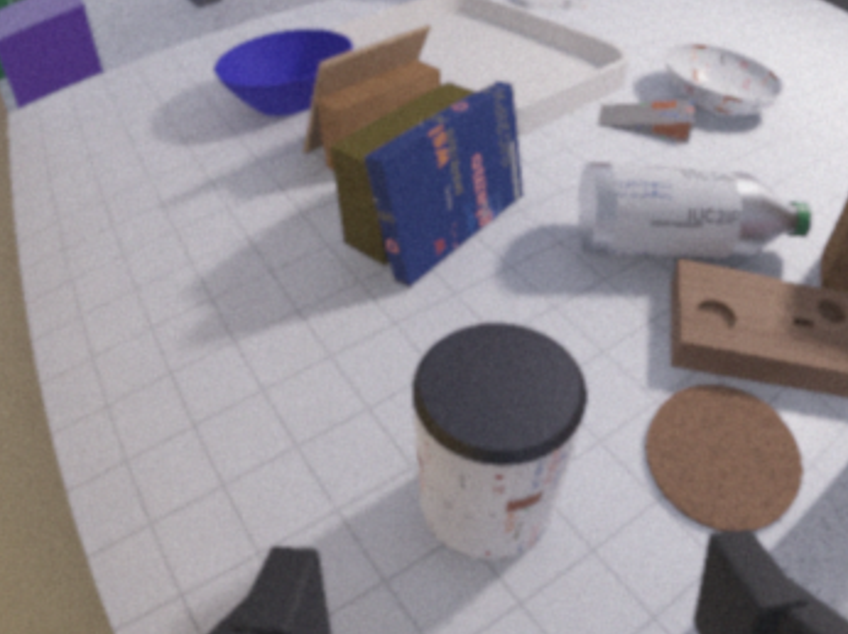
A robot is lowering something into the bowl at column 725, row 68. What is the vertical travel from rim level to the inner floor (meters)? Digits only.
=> 0.037
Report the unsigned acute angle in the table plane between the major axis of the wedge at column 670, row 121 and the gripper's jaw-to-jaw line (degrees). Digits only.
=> 16
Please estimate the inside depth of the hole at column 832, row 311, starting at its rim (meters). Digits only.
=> 0.010
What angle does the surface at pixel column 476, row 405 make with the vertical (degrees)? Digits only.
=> 90
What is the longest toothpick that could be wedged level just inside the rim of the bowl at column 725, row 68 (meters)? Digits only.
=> 0.141
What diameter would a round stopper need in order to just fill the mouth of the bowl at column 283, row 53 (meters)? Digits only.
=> 0.145
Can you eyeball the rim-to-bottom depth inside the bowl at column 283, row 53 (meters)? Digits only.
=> 0.052
